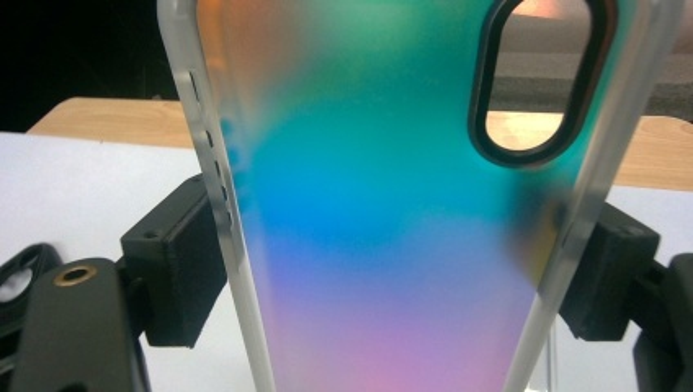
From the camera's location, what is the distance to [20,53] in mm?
1097

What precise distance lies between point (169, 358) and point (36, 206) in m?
0.273

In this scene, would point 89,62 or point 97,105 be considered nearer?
point 97,105

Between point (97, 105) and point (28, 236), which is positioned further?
point (97, 105)

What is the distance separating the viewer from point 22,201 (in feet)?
1.287

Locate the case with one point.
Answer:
(393, 203)

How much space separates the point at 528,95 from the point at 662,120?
3.472 ft

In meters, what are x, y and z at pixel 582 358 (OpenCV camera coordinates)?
(0.128, 0.087, 0.190)

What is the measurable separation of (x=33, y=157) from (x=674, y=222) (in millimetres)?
646

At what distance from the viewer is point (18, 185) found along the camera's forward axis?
1.355 feet

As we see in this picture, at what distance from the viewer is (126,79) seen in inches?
53.45

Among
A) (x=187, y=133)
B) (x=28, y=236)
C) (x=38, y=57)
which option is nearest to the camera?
(x=28, y=236)

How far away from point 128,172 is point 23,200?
12.9 centimetres

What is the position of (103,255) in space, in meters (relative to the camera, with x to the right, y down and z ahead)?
(-0.216, 0.053, 0.316)

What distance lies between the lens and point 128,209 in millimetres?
346

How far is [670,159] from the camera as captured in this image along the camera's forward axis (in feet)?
0.938

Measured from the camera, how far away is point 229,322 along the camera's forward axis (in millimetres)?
250

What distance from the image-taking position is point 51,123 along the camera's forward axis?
51.3cm
